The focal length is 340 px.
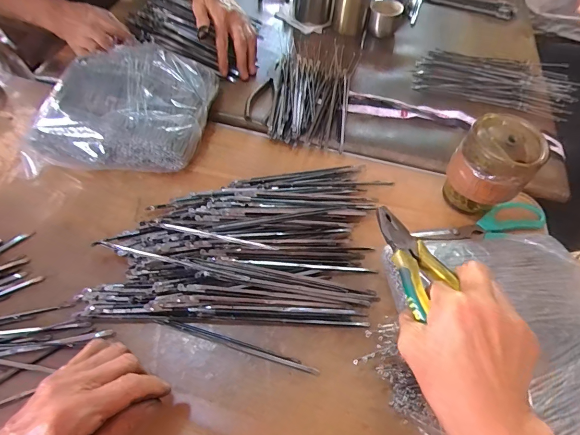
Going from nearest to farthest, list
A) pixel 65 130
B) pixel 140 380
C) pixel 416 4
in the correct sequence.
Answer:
1. pixel 140 380
2. pixel 65 130
3. pixel 416 4

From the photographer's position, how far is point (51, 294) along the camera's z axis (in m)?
0.37

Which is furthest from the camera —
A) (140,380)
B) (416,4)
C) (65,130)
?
(416,4)

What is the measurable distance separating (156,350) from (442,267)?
0.29m

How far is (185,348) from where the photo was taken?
0.34 metres

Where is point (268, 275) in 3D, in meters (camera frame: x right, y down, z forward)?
(-0.024, 0.064, 0.371)

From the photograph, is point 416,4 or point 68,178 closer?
point 68,178

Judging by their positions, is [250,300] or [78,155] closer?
[250,300]

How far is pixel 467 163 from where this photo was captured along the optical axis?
1.277ft

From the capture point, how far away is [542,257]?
347 millimetres

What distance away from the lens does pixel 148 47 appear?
0.52m

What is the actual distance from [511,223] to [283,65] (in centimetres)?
42.9

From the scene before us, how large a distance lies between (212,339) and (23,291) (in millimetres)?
212

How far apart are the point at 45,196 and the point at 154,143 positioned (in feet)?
0.63

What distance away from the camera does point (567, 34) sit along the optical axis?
89.7 centimetres

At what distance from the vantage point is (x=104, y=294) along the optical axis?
35.2 cm

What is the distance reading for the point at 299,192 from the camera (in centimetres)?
44.0

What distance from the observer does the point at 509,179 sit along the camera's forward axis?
1.214ft

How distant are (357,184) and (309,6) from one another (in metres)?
0.42

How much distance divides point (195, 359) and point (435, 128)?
0.47 metres

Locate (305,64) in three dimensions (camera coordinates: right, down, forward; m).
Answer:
(0.027, -0.266, 0.586)

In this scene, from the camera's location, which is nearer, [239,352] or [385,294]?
[239,352]

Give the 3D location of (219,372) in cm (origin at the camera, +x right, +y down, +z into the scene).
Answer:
(-7.0, 15.4, 33.5)
